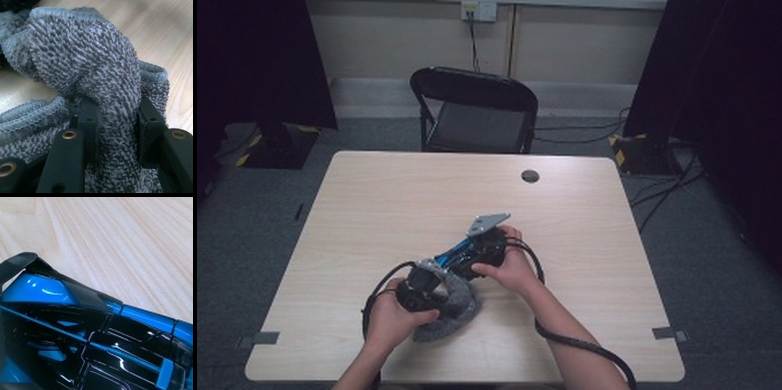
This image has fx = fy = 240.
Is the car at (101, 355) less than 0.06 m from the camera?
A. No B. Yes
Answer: A
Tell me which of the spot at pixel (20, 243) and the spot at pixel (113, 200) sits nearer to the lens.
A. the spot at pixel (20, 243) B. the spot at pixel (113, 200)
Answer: A
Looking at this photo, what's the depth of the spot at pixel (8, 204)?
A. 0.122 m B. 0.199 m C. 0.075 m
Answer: B
